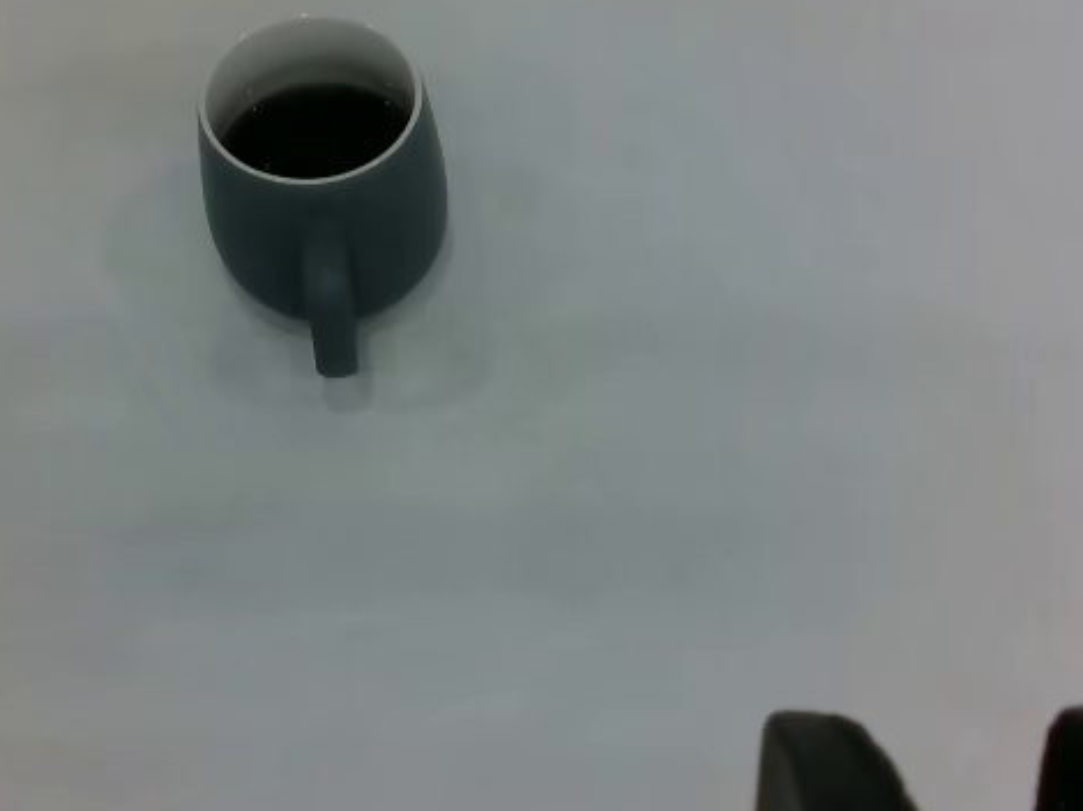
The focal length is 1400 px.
> How much jaw opening does the cup require?
[A] 6 in
[B] 4 in
[C] 2 in
[D] 10 in
B
> Please estimate the real-world length of the cup, taking its longest visible dimension.
[A] 5 in
[B] 3 in
A
